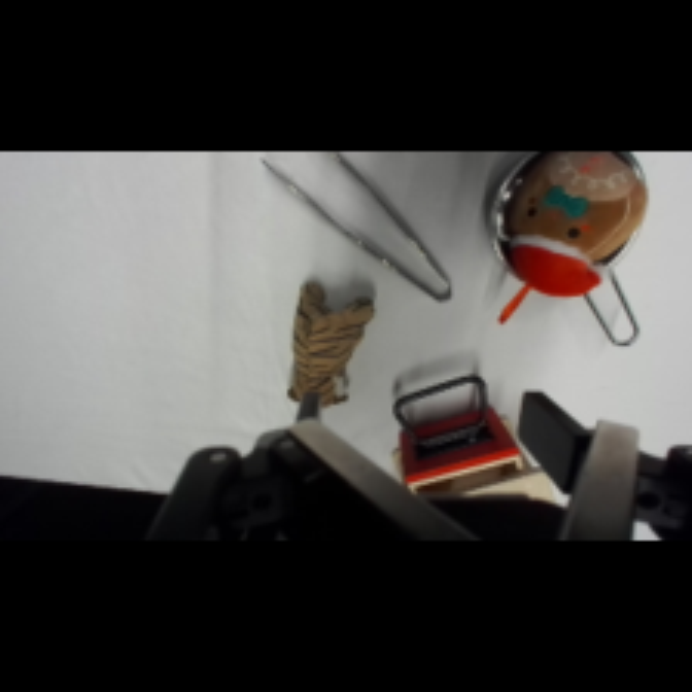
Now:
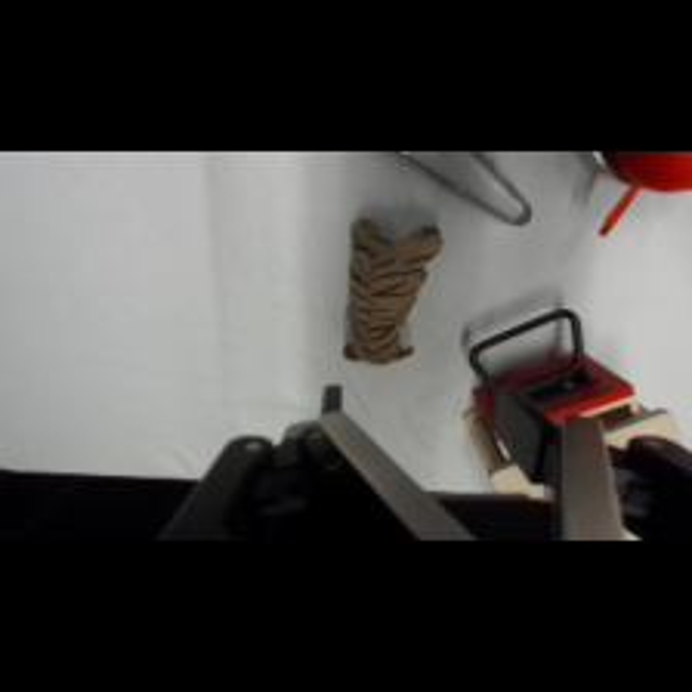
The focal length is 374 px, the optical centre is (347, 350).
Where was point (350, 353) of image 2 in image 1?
[293, 395]
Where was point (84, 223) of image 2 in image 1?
[64, 261]
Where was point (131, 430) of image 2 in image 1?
[93, 444]
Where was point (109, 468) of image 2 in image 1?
[69, 476]
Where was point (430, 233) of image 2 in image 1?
[364, 304]
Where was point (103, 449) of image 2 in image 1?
[65, 459]
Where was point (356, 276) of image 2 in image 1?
[297, 337]
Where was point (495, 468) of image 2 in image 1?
hidden
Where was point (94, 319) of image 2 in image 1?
[66, 344]
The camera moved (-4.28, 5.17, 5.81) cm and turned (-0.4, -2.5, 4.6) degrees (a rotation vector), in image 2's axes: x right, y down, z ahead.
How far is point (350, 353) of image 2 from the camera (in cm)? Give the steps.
In image 1: (293, 395)
Lens distortion: small
Corrected for the turn = (293, 395) rotated by (0.4, 2.5, -4.6) degrees = (313, 396)
Parallax in y = 396 - 353 = 43 px
Pixels from centre = 396 - 350 = 46 px
Depth = (focal length · move down - pixels from centre · move ahead) / parallax = (374 · 5.17 - 46 · 5.81) / 43 = (1933.58 - 267.26) / 43 = 1666.32 / 43 = 38.8 cm
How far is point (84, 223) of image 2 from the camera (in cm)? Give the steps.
In image 1: (64, 261)
Lens distortion: small
Corrected for the turn = (64, 261) rotated by (0.4, 2.5, -4.6) degrees = (82, 283)
Parallax in y = 283 - 223 = 60 px
Pixels from centre = 283 - 350 = -67 px
Depth = (focal length · move down - pixels from centre · move ahead) / parallax = (374 · 5.17 - (-67) · 5.81) / 60 = (1933.58 - (-389.27)) / 60 = 2322.85 / 60 = 38.7 cm
